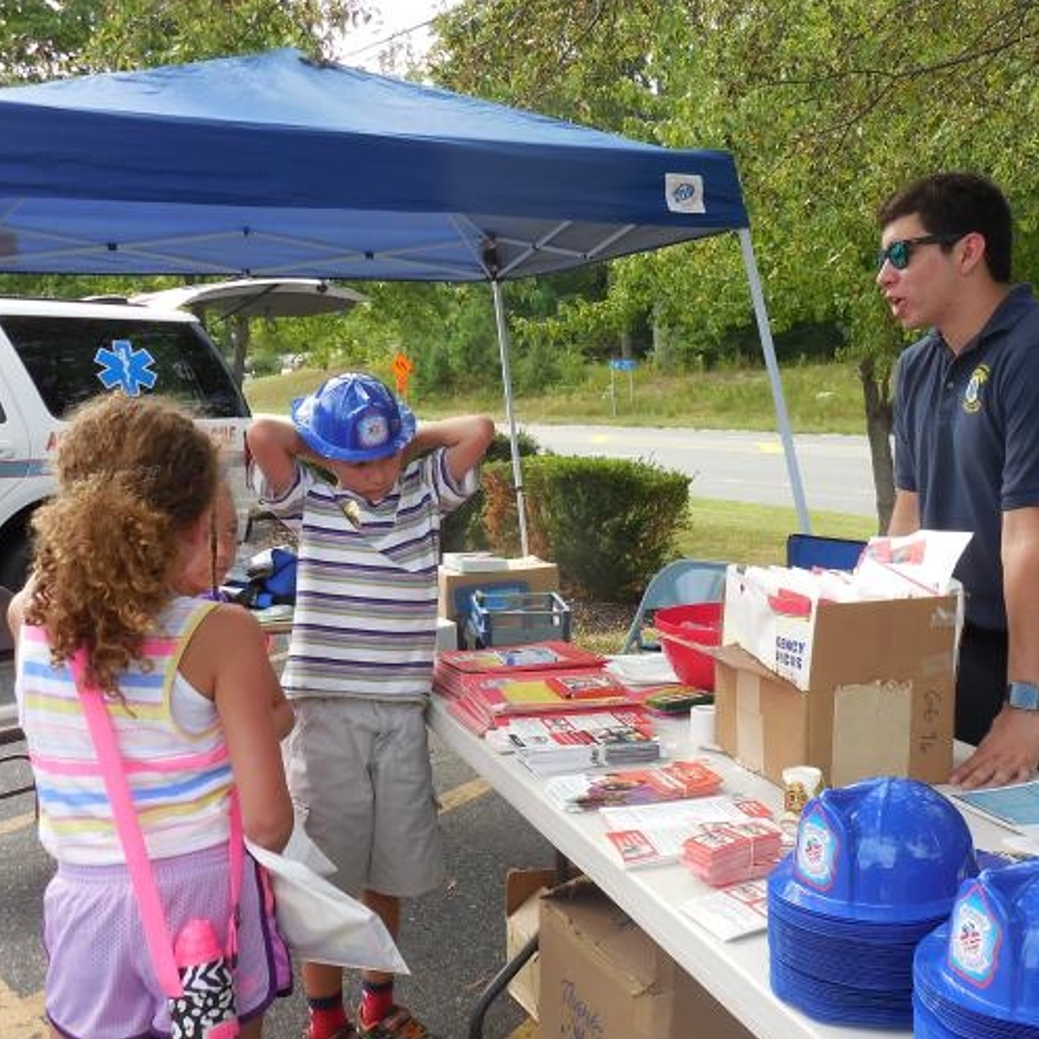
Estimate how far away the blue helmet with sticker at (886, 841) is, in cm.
130.5
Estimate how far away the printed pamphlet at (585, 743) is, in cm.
233.6
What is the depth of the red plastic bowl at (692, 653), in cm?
285.9
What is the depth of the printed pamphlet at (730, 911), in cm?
158.9
